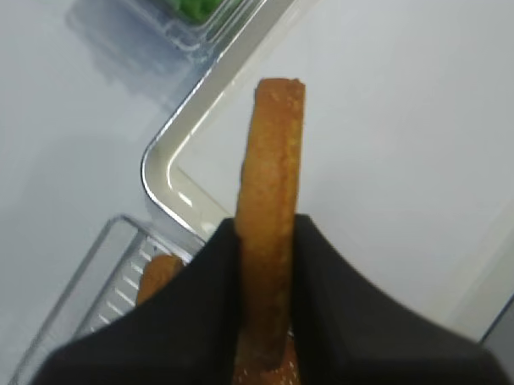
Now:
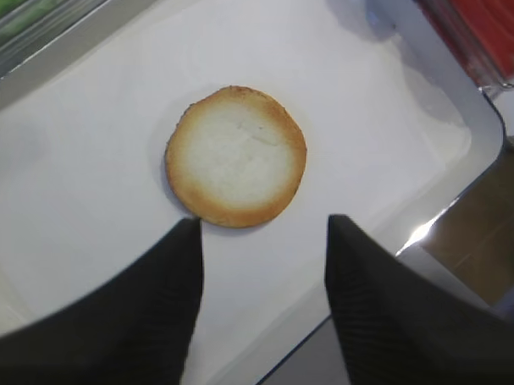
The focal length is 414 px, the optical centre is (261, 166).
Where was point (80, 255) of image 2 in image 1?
[310, 191]
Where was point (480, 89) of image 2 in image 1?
out of view
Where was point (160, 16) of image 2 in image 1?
out of view
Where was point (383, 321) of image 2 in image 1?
on the gripper
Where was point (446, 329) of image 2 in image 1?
on the gripper
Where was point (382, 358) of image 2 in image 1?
on the gripper
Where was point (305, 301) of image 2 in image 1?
out of view
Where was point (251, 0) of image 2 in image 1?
out of view
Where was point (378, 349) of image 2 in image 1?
on the gripper
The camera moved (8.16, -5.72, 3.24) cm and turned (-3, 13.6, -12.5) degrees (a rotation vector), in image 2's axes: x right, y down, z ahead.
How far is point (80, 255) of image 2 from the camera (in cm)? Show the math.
Same point in image 1: (310, 191)
Lens distortion: small
Corrected for the turn = (310, 191) rotated by (3, -13.6, 12.5) degrees = (208, 169)
Shift in x = 208 - 80 = 128 px
Pixels from centre = 208 - 261 = -53 px
Depth = (focal length * move right - pixels from centre * move ahead) / shift = (414 * 8.16 - (-53) * 3.24) / 128 = (3378.24 - (-171.72)) / 128 = 3549.96 / 128 = 27.7 cm
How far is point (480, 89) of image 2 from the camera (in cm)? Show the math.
Same point in image 1: out of view, so can't triangulate
Depth by eye ~ 30.7 cm
